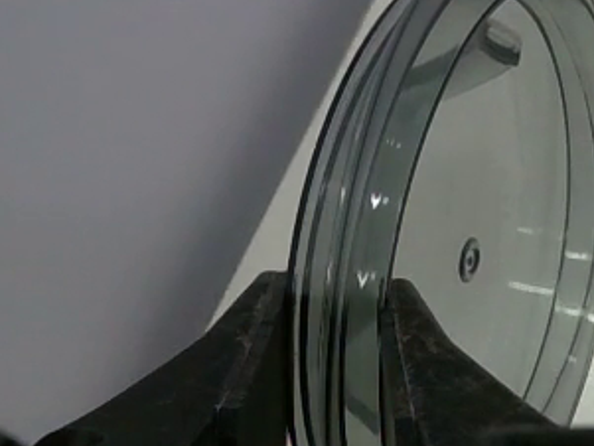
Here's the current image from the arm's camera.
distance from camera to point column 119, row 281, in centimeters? Somewhere near 48 centimeters.
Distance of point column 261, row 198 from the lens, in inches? I'd say 20 inches.
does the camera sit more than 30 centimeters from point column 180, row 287 Yes
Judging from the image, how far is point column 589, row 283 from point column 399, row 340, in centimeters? Somewhere around 14 centimeters.
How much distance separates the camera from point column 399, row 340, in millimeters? Looks like 106 millimeters.
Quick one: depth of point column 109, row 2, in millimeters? That's 398 millimeters.
